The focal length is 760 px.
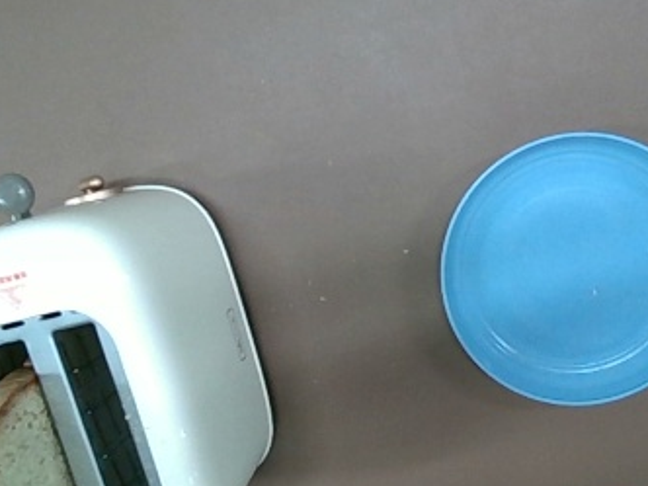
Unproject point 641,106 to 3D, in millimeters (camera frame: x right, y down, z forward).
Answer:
(227, -98, 517)

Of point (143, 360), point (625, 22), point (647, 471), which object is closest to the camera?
point (143, 360)

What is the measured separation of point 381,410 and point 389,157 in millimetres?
195

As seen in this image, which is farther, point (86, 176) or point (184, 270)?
point (86, 176)

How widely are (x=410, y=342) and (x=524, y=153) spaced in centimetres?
16.6

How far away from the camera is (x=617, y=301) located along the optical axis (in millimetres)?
534

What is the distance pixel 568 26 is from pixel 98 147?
1.161 ft

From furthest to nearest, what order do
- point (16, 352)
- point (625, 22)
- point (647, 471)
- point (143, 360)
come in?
point (647, 471) > point (625, 22) > point (16, 352) > point (143, 360)

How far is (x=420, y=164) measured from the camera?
0.549m

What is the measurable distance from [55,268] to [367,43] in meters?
0.260

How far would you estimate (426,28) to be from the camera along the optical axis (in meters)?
0.532

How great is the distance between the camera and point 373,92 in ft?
1.789

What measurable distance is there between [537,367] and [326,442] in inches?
6.86

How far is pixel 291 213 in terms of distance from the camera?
1.869ft

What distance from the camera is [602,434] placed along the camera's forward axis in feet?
1.840

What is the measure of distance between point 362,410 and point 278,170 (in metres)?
0.195

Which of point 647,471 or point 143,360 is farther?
point 647,471

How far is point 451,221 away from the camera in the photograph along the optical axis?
52.9 cm

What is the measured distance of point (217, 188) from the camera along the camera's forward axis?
0.575m

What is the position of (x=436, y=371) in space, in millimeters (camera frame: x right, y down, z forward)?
(86, 98, 573)

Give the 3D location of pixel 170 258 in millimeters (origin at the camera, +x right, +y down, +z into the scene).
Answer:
(-92, 9, 478)

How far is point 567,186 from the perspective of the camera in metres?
0.526
